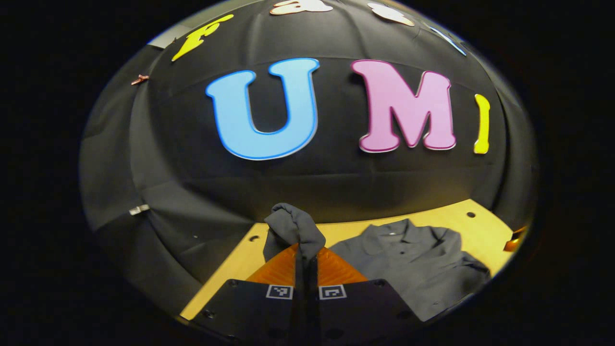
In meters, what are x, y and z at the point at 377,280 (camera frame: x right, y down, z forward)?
(0.042, 0.070, 0.064)

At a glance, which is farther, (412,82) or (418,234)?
(418,234)

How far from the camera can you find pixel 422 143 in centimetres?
35.9

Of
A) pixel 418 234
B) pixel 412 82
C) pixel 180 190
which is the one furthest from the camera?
pixel 180 190

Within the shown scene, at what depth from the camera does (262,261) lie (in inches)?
15.71

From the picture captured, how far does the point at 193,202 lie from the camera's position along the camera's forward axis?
51.2cm

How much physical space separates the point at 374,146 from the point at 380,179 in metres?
0.120

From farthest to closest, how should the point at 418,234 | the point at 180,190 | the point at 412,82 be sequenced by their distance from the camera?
the point at 180,190 > the point at 418,234 > the point at 412,82

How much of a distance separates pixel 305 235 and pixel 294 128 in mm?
321

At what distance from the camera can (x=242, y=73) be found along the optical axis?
1.045ft

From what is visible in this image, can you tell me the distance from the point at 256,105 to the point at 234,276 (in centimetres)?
56.3

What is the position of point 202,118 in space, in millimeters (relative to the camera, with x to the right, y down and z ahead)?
(-335, -212, 377)

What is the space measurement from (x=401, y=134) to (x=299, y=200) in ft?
1.281

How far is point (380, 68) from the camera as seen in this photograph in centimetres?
28.6

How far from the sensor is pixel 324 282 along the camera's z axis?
0.075 m

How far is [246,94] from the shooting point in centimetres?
34.7

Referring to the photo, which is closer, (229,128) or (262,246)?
(229,128)

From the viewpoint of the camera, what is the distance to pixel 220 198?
514 mm

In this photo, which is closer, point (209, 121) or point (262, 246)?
point (209, 121)

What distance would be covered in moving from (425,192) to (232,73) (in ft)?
2.573

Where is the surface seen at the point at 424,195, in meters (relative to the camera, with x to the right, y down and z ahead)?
(0.441, 0.081, 0.446)

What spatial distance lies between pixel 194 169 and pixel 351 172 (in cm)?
54.2

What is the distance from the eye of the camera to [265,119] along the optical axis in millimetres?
378
